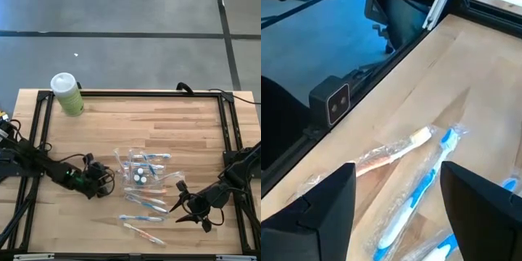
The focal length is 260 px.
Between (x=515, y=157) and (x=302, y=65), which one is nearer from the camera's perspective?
(x=515, y=157)

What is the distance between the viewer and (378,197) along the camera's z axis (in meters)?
0.27

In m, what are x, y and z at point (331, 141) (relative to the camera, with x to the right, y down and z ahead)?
(-0.072, 0.013, 0.313)

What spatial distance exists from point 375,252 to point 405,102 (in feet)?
0.68

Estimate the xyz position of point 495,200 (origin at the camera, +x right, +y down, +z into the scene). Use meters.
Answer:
(0.028, 0.019, 0.073)

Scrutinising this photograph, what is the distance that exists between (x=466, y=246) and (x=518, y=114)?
0.36 m

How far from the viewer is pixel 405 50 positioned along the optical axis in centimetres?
47.3

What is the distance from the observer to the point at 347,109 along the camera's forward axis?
13.23 inches

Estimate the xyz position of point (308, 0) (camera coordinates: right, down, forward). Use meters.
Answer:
(-0.745, -1.167, 2.295)

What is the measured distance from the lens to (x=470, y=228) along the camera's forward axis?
3.22 inches

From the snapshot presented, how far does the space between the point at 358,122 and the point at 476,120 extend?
16.6 centimetres

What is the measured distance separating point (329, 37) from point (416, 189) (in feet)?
6.16

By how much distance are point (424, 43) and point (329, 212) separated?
47.4 centimetres

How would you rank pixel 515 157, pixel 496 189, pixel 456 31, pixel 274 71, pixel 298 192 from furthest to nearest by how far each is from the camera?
pixel 274 71, pixel 456 31, pixel 515 157, pixel 298 192, pixel 496 189

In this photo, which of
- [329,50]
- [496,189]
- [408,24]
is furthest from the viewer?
[329,50]

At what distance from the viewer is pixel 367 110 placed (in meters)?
0.36

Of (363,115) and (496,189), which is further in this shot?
(363,115)

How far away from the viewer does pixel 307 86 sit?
1.54 metres

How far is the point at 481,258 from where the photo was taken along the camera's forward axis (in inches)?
3.00

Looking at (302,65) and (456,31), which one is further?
(302,65)

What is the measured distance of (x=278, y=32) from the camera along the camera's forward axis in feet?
6.19

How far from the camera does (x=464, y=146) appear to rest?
0.34 meters

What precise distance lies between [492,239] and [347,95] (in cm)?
27.4
